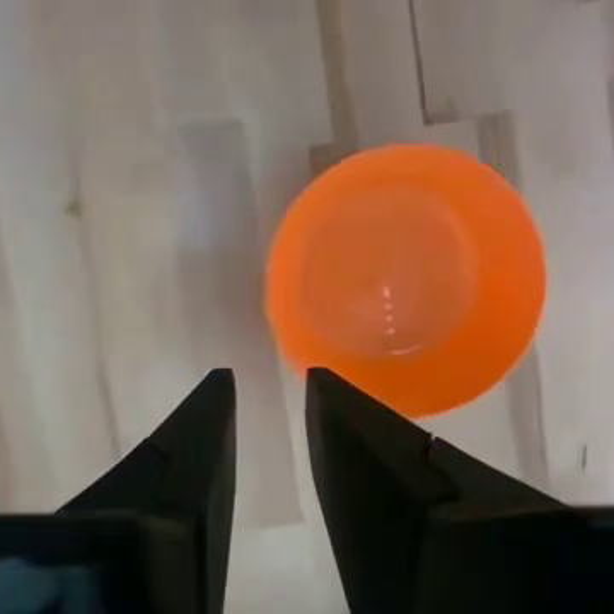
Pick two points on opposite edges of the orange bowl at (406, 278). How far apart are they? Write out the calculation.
Real size ≈ 12.1 cm
Opposite edges: (282, 219), (536, 328)
Size in pixels = √((536 − 282)² + (328 − 219)²) = 276 px
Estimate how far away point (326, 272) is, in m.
0.279
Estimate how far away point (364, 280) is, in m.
0.279
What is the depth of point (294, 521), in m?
0.300
